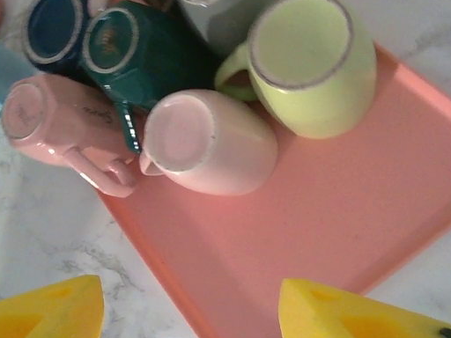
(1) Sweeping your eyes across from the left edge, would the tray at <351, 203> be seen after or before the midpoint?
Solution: after
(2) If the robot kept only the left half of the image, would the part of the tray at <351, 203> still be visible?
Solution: no
